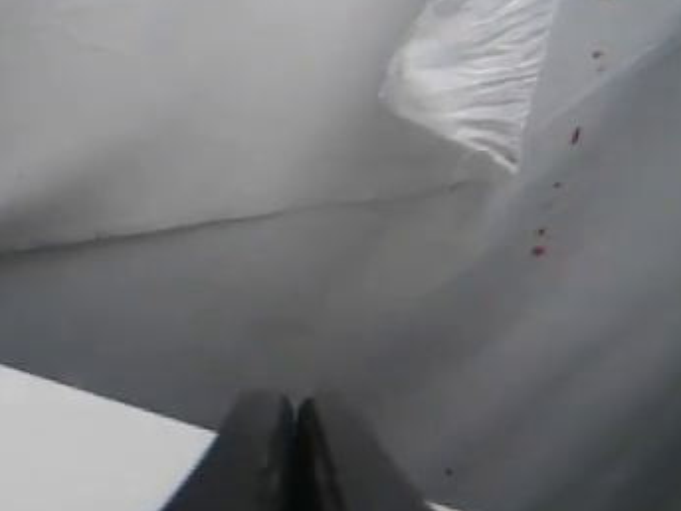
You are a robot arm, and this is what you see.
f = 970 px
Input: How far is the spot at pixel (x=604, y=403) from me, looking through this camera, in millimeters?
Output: Roughly 949 millimeters.
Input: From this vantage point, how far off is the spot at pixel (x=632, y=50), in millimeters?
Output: Maybe 863 millimeters.
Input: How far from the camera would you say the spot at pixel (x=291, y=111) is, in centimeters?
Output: Approximately 91.4 centimeters.
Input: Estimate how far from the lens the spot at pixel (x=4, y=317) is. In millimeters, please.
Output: Roughly 1003 millimeters.
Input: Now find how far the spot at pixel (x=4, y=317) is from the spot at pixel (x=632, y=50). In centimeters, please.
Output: Just about 66.4 centimeters.
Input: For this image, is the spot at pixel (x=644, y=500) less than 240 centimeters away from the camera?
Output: Yes.
